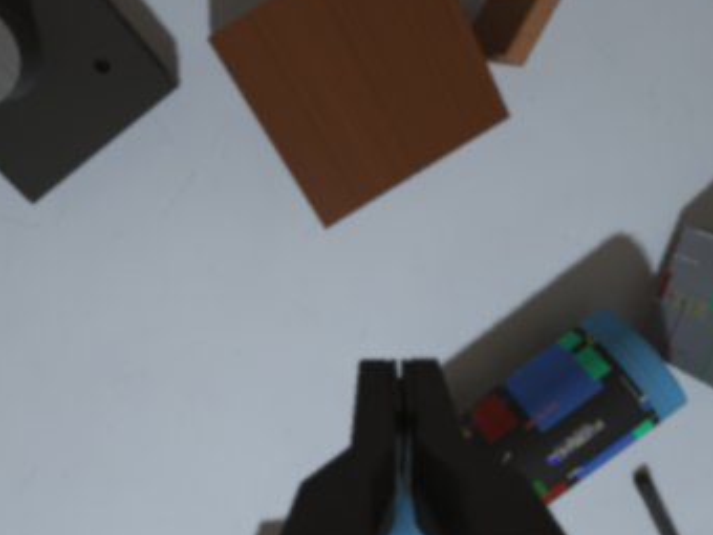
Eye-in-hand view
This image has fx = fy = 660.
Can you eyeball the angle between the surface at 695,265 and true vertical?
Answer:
23°.
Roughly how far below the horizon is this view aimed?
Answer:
68°.
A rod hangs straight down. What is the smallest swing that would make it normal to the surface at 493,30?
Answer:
90°.
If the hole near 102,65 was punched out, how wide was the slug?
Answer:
0.6 cm.
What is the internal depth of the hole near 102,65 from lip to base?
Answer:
0.5 cm.
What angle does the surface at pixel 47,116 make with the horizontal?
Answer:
0°.
